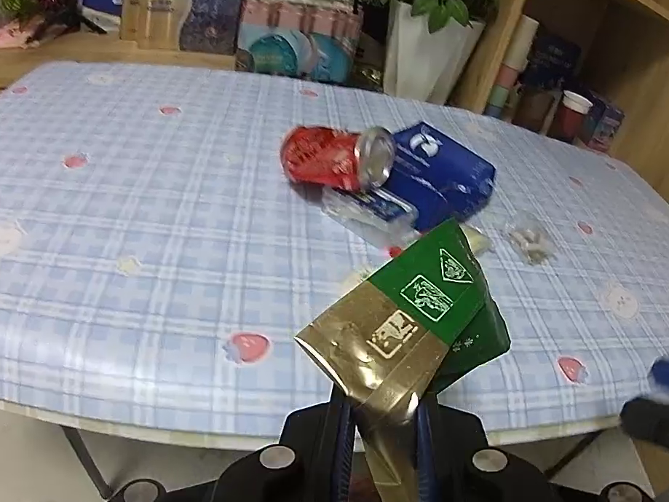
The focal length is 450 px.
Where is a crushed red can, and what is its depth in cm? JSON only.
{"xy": [317, 153], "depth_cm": 41.8}
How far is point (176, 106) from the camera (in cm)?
51.5
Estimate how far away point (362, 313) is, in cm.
12.5
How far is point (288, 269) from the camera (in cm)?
34.5
